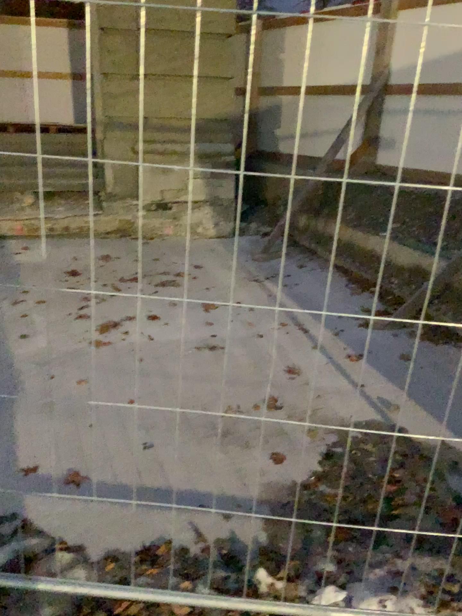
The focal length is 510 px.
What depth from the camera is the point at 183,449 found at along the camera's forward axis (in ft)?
8.00

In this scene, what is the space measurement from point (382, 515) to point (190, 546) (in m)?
0.79

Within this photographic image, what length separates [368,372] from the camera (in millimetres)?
3260

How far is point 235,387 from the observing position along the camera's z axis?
3023 millimetres

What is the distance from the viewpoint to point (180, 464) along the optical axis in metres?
2.35

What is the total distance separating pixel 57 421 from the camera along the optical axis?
2.59 m

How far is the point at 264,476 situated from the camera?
7.58 ft

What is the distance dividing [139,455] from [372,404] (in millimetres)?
1359

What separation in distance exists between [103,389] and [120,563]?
1169mm

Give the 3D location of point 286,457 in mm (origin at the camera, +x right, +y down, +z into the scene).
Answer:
(271, 749, 2443)

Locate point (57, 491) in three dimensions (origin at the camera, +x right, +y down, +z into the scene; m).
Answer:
(-0.72, 0.79, 2.12)

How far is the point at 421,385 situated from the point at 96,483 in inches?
80.5

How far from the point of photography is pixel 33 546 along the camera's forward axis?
1854mm

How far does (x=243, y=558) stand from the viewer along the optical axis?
6.09 ft

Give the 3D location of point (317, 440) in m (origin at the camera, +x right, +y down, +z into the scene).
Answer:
(0.45, 0.71, 2.60)

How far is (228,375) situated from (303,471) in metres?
0.90

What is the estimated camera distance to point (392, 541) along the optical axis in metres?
1.94
